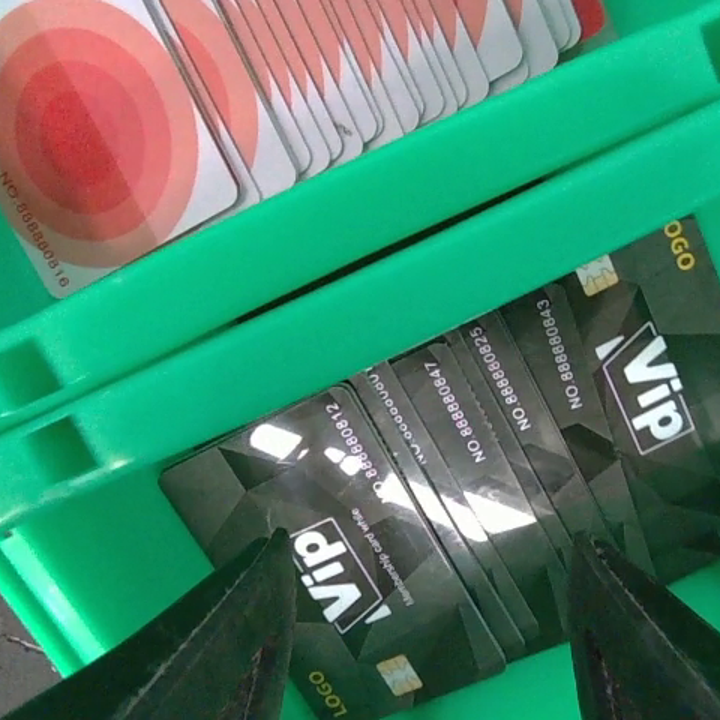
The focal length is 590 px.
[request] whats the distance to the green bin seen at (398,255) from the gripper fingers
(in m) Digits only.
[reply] 0.055
